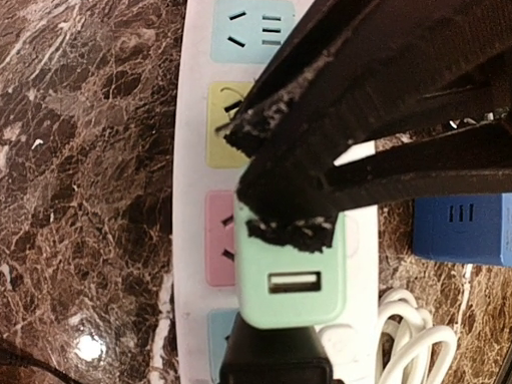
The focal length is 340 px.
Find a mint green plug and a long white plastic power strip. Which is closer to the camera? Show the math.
Mint green plug: at (292, 288), depth: about 7.6 cm
Long white plastic power strip: at (347, 336), depth: about 12.3 cm
Compare the depths: 7.6 < 12.3
Closer to the camera: mint green plug
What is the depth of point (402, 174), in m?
0.061
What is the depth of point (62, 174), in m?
0.131
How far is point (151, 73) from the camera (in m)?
0.144
